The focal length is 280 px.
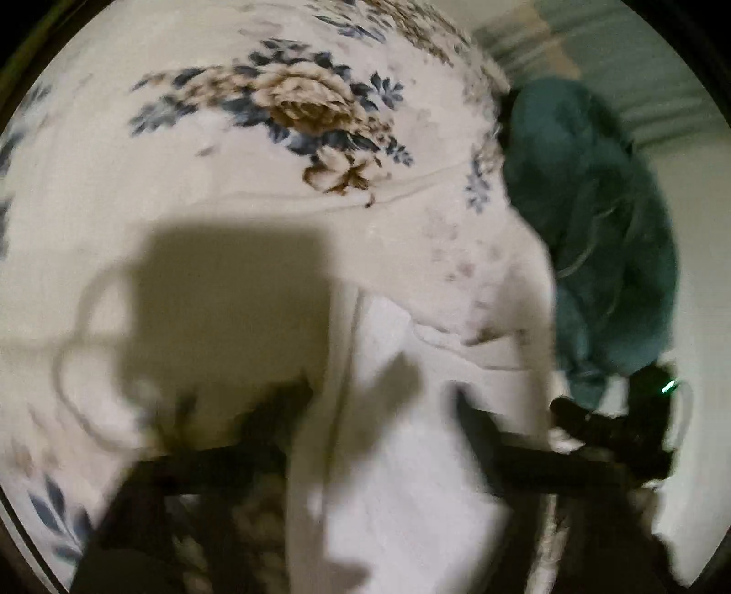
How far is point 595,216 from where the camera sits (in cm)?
39.5

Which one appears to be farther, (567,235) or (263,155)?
(567,235)

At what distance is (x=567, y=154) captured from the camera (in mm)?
322

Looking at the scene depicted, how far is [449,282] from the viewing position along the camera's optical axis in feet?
0.799

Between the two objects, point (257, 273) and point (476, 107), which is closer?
point (257, 273)

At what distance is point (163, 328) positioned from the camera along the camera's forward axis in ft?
0.347

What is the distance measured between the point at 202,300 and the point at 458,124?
35.7cm

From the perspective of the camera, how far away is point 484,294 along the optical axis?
0.274 meters

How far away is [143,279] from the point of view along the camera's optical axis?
101 mm

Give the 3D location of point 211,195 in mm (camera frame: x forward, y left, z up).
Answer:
(127, 87, 62)

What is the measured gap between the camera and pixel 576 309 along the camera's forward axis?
40.5 centimetres

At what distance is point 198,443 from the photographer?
106 millimetres

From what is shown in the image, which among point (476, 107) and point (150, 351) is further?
point (476, 107)

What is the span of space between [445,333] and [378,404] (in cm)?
9.4

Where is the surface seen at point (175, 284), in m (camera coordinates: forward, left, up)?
(0.112, 0.094, 0.011)

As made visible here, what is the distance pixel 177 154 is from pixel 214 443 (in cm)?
15.8

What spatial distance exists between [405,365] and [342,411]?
0.057m

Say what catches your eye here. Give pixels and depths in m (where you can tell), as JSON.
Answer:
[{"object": "white garment", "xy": [393, 456]}, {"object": "cream floral blanket", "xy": [191, 182], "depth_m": 0.120}]
